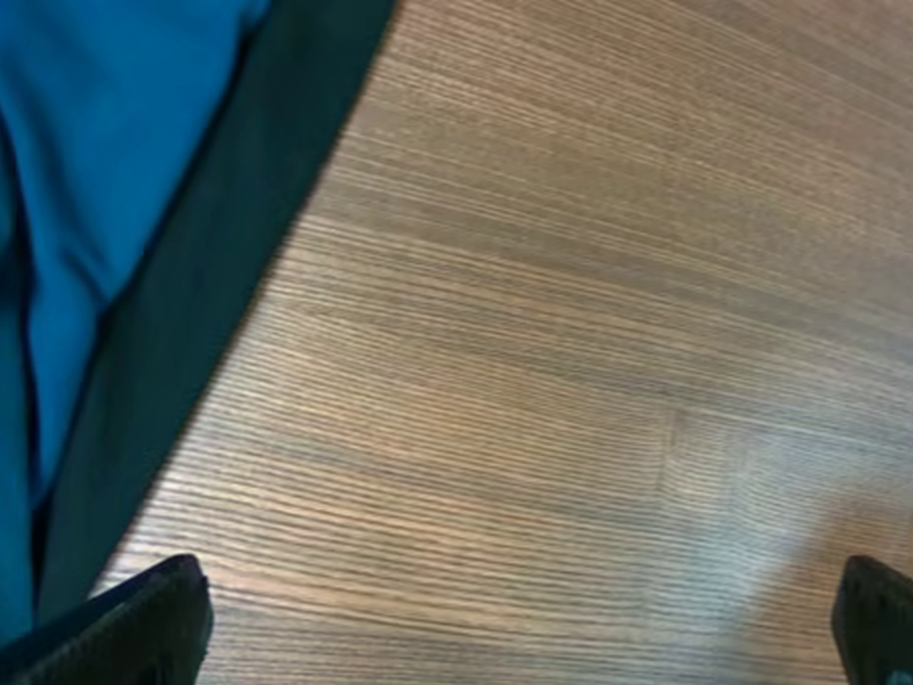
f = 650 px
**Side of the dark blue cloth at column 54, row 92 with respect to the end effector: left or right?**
Should be left.

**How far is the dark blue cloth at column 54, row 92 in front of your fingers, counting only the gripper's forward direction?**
Around 140 millimeters to go.

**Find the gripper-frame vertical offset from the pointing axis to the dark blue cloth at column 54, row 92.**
The dark blue cloth at column 54, row 92 is 60 millimeters up.

